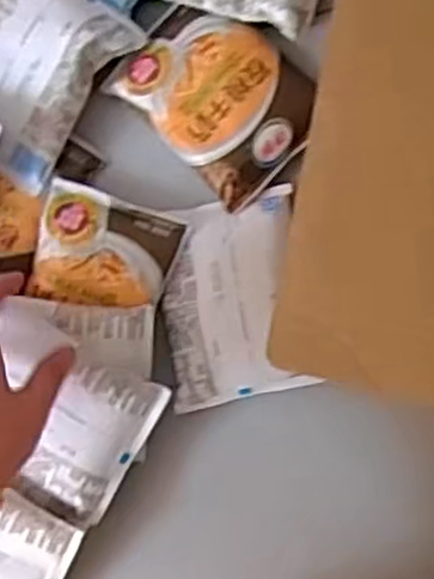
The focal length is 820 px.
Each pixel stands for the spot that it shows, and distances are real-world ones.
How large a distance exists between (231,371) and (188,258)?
0.08 meters

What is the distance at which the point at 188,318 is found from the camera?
0.53m

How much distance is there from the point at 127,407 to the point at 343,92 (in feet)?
0.72

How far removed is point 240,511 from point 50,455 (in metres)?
0.12

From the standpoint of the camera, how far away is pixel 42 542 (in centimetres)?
50.6

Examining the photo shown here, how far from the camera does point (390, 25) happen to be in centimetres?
42.1

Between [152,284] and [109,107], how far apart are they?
126mm

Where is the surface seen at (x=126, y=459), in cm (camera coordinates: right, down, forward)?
(-5.6, 10.5, 50.7)

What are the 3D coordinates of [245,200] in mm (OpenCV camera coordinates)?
(19, -56, 531)

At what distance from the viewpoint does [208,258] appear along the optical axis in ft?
1.74

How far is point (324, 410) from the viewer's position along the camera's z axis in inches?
19.51

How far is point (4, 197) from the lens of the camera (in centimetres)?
56.0

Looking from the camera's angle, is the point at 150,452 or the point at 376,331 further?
the point at 150,452

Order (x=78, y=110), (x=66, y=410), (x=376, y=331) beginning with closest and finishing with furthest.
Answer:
(x=376, y=331) → (x=66, y=410) → (x=78, y=110)

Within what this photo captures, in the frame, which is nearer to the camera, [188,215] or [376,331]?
[376,331]

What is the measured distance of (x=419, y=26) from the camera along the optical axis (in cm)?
41.7

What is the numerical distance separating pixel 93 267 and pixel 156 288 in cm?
4.1

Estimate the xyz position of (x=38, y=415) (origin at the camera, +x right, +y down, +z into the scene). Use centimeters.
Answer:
(-9.2, 6.6, 43.4)

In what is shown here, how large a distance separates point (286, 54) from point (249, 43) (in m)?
0.02

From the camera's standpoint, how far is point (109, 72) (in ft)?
1.84

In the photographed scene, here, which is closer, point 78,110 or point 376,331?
point 376,331

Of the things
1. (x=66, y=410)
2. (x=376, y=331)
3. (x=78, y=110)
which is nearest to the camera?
(x=376, y=331)

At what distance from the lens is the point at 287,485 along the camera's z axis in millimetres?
507
